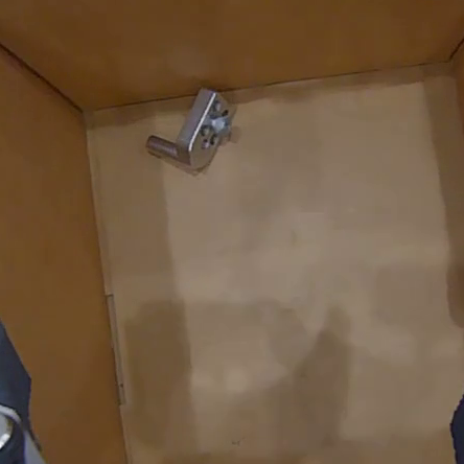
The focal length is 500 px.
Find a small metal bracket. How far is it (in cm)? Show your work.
Pixel: (209, 122)
Edge pixels: (168, 160), (226, 103)
Size in pixels = √((226 - 168)² + (160 - 103)²) = 81 px
True size ≈ 4.5 cm
Distance from the camera = focal length · true size / size in pixels = 500 · 4.5 / 81 = 27.8 cm
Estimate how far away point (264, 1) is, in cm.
20.0
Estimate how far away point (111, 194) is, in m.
0.289
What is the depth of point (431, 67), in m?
0.282
